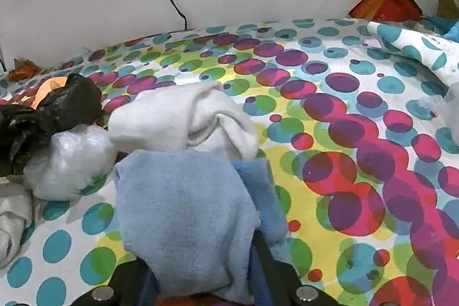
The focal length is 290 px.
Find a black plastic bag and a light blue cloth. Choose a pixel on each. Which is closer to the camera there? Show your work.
Black plastic bag: at (5, 135), depth ≈ 13.8 cm
Light blue cloth: at (187, 215), depth ≈ 10.6 cm
Depths: 10.6 < 13.8
Closer to the camera: light blue cloth
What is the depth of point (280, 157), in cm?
16.8
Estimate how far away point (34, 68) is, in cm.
43.3
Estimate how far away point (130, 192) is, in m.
0.109
